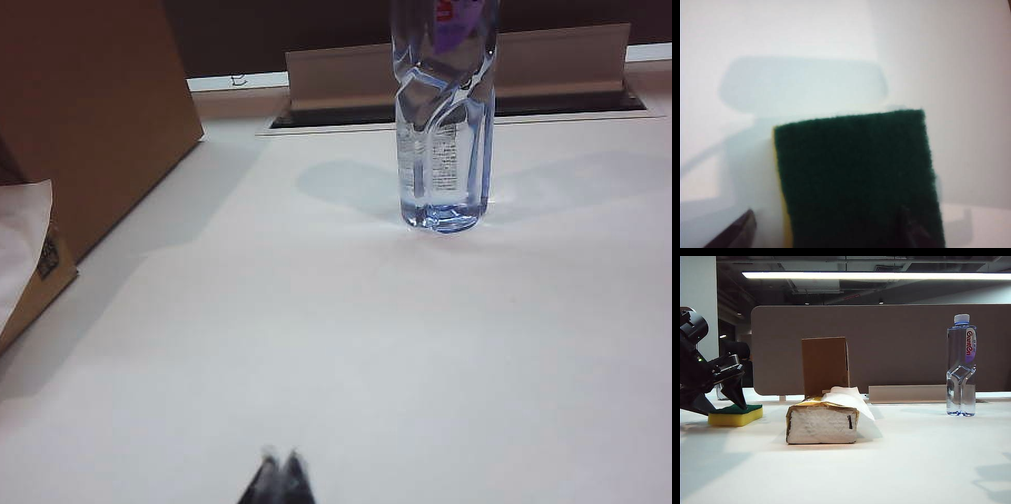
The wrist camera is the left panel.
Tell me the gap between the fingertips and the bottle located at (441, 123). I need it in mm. 261 mm
